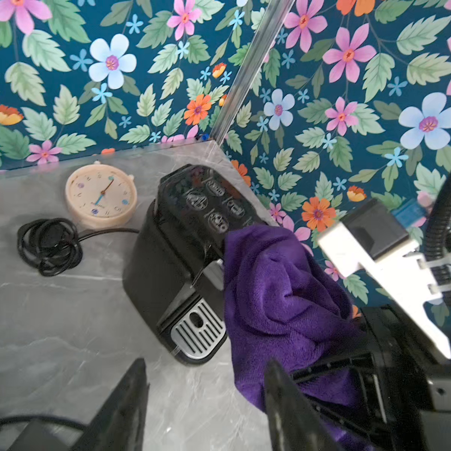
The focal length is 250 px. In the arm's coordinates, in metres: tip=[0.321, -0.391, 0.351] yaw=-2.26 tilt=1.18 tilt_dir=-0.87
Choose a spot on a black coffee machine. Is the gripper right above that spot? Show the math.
Black coffee machine: at (173, 271)
Spot straight below the gripper: (114, 420)
Offset right in the picture ≈ 0.020 m
Offset up in the picture ≈ 0.125 m
Picture right, in the arm's axes = (cos(yaw), sin(yaw)) = (cos(-2.26), sin(-2.26)) = (-0.636, -0.772)
Picture up, in the arm's axes = (-sin(yaw), cos(yaw)) = (0.772, -0.636)
Move = offset right * picture right + offset up * picture up = 0.020 * (-0.636, -0.772) + 0.125 * (0.772, -0.636) = (0.084, -0.095) m
Goal = tip + move = (0.321, -0.391) + (0.084, -0.095) = (0.405, -0.486) m
Length of the move = sqrt(0.084^2 + (-0.095)^2) = 0.127 m
Lined up (within 0.02 m)? 0.127 >= 0.02, so no
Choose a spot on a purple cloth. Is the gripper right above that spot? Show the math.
Purple cloth: at (288, 309)
Spot straight below the gripper: (114, 420)
Offset right in the picture ≈ 0.080 m
Offset up in the picture ≈ 0.049 m
Picture right, in the arm's axes = (cos(yaw), sin(yaw)) = (cos(-2.26), sin(-2.26)) = (-0.636, -0.772)
Picture up, in the arm's axes = (-sin(yaw), cos(yaw)) = (0.772, -0.636)
Move = offset right * picture right + offset up * picture up = 0.080 * (-0.636, -0.772) + 0.049 * (0.772, -0.636) = (-0.013, -0.093) m
Goal = tip + move = (0.321, -0.391) + (-0.013, -0.093) = (0.308, -0.484) m
Length of the move = sqrt((-0.013)^2 + (-0.093)^2) = 0.094 m
Lined up (within 0.02 m)? 0.094 >= 0.02, so no
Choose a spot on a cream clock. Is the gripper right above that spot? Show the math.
Cream clock: at (100, 191)
Spot straight below the gripper: (114, 420)
Offset right in the picture ≈ -0.101 m
Offset up in the picture ≈ 0.326 m
Picture right, in the arm's axes = (cos(yaw), sin(yaw)) = (cos(-2.26), sin(-2.26)) = (-0.636, -0.772)
Picture up, in the arm's axes = (-sin(yaw), cos(yaw)) = (0.772, -0.636)
Move = offset right * picture right + offset up * picture up = -0.101 * (-0.636, -0.772) + 0.326 * (0.772, -0.636) = (0.316, -0.129) m
Goal = tip + move = (0.321, -0.391) + (0.316, -0.129) = (0.637, -0.520) m
Length of the move = sqrt(0.316^2 + (-0.129)^2) = 0.341 m
Lined up (within 0.02 m)? 0.341 >= 0.02, so no
